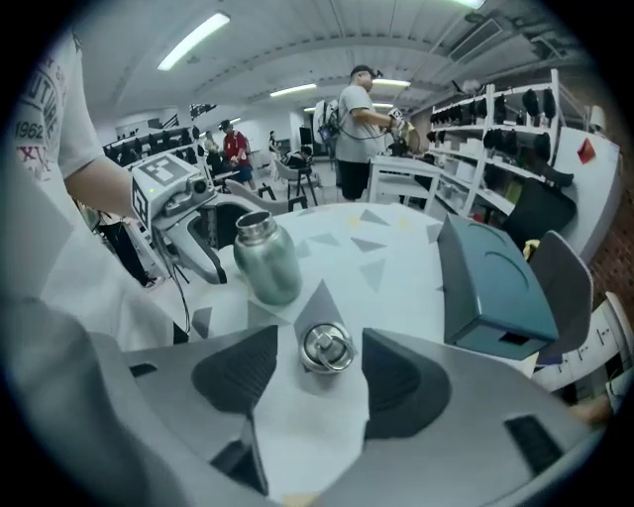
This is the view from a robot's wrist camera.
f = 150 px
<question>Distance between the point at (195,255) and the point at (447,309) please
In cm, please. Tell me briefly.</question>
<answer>roughly 31.0 cm</answer>
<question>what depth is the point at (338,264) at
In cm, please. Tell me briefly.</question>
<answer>That's 25.4 cm.</answer>
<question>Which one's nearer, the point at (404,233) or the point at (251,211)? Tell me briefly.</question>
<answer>The point at (251,211) is nearer the lens.</answer>
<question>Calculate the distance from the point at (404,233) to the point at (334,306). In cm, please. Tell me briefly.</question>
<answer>roughly 24.6 cm</answer>
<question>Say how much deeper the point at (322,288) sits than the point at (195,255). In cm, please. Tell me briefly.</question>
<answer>It's 9.3 cm farther away.</answer>
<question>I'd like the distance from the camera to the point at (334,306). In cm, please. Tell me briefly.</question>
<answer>The point at (334,306) sits about 19.3 cm away.</answer>
